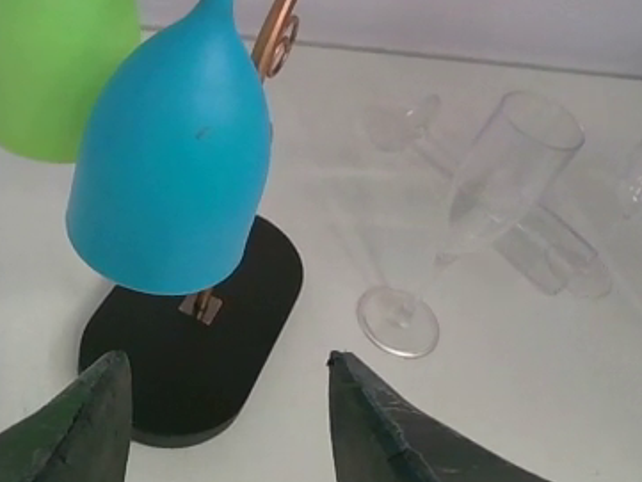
distance camera point (24,75)
Use centimeters. Return JSON. Answer: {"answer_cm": 29.8}
Looking from the camera, how much further away is point (598,128) than point (208,79)? Use centimeters. Return JSON. Answer: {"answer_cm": 65.3}
Tell me the distance from the camera to point (272,196). Use centimeters. Return JSON. Answer: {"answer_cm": 62.6}
What's the z-distance of point (582,173) from the camera? Use centimeters. Return JSON. Answer: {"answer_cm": 81.5}
